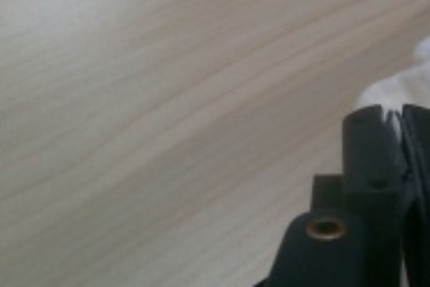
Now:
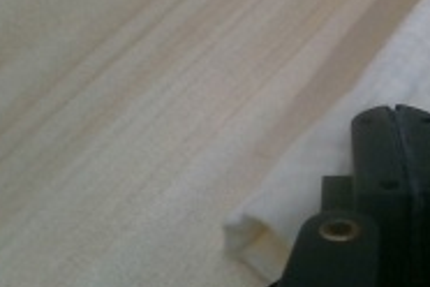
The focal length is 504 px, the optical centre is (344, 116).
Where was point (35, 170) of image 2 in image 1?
out of view
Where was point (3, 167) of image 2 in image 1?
out of view
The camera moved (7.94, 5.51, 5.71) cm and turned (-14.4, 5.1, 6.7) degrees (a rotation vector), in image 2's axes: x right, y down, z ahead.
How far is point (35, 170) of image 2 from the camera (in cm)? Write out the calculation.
Match in image 1: out of view, so can't triangulate
Depth by eye ≈ 10.6 cm
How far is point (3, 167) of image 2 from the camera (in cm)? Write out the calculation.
Match in image 1: out of view, so can't triangulate
Depth by eye ≈ 10.4 cm
